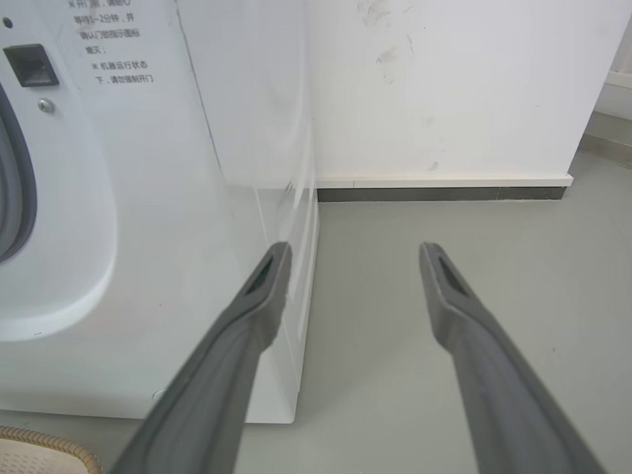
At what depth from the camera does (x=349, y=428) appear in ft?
1.530

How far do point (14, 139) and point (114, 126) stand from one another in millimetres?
97

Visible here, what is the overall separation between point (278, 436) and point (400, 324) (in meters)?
0.274

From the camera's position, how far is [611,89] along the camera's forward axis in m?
1.050

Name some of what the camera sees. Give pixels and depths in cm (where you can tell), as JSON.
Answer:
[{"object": "white wall", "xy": [444, 86], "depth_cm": 69.3}, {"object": "grey rubber ring", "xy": [17, 164]}]

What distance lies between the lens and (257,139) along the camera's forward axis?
281 millimetres

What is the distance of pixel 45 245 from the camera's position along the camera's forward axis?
0.287 m

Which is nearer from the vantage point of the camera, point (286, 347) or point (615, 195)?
point (286, 347)

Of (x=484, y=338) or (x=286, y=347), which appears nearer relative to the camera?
(x=484, y=338)

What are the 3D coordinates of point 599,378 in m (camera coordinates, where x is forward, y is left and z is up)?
(0.468, -0.457, -0.231)

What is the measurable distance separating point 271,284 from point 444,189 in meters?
0.846

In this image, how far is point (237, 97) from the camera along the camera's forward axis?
0.762 feet

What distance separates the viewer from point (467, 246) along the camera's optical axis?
0.732m

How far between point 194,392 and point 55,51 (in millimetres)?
214

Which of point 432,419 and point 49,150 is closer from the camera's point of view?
point 49,150

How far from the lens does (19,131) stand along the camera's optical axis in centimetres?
22.2

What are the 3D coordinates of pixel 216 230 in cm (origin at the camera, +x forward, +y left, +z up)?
(23.1, 6.8, 0.5)

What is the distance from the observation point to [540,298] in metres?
0.602
